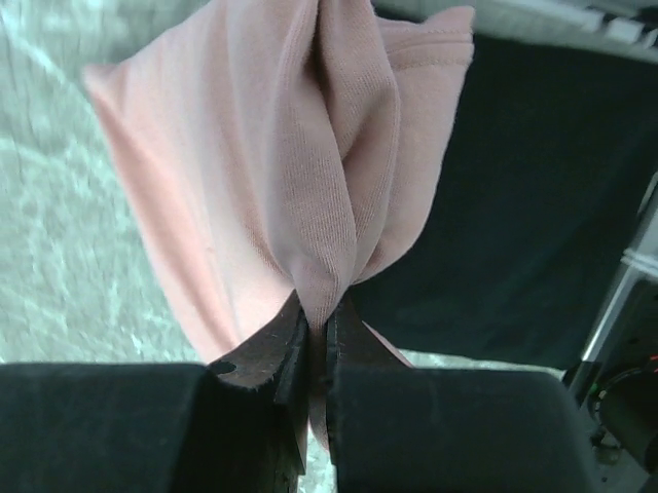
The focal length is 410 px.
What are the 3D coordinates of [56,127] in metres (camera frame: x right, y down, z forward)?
(-0.191, -0.079, 0.272)

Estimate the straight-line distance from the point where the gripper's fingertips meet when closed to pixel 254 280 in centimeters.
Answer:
2.9

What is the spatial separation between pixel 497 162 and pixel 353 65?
17.9 cm

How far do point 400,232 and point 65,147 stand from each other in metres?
0.254

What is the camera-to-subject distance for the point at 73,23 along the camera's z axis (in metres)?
0.253

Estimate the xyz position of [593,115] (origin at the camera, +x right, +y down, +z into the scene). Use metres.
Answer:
(0.160, -0.081, 0.250)

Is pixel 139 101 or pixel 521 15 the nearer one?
pixel 139 101

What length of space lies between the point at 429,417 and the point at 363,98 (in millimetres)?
100

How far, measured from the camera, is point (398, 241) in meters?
0.151

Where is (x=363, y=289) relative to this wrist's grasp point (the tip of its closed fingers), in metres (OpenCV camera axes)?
(0.024, 0.013, 0.140)

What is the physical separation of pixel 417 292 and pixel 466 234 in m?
0.053

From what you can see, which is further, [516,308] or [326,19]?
[516,308]

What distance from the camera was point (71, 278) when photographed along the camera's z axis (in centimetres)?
30.5

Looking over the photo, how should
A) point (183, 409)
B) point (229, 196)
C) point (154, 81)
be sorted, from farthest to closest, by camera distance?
point (154, 81)
point (229, 196)
point (183, 409)

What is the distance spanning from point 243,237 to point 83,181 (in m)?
0.197

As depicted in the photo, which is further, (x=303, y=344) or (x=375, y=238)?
(x=375, y=238)

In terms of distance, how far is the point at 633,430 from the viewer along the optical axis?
0.294 metres

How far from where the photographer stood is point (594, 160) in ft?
0.852

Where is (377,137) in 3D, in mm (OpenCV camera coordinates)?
(12, -33, 122)

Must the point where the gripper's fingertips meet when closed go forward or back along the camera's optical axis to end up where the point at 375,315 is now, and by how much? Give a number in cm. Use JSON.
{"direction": "forward", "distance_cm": 14.8}

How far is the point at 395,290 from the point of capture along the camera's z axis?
290 millimetres

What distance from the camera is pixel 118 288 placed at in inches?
12.14

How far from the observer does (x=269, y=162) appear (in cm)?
11.7

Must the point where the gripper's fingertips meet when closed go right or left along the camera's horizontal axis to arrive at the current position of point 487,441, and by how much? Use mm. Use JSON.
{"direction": "right", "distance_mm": 17}

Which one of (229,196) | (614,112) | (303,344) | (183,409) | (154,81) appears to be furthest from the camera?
(614,112)

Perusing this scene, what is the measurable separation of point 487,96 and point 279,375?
237mm

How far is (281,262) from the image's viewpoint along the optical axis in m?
0.125
